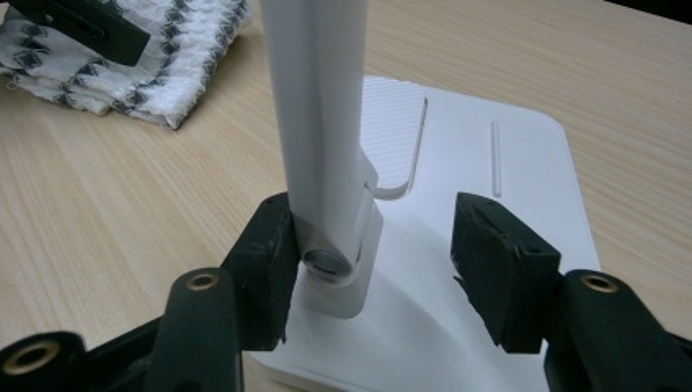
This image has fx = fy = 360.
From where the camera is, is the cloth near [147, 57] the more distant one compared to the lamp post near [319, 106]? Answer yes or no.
Yes
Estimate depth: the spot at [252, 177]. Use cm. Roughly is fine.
18cm
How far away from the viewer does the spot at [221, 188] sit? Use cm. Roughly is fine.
17cm
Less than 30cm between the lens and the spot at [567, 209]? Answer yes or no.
Yes
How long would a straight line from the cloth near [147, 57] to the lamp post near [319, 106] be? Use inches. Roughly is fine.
8in
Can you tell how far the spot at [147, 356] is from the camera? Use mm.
64mm
